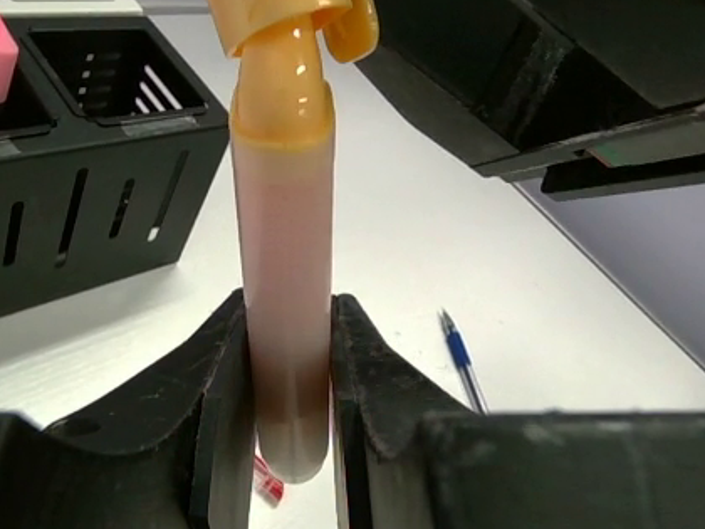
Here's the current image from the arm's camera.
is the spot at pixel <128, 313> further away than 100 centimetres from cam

no

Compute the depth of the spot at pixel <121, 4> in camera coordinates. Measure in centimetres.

It's roughly 40.2 centimetres from the lens.

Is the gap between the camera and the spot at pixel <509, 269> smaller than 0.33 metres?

no

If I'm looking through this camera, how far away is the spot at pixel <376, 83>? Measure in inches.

It's about 4.7 inches away.

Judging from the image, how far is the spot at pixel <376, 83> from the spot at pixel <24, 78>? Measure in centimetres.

Best guess: 27.2 centimetres.

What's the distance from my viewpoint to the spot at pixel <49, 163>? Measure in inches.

It's 11.8 inches away.

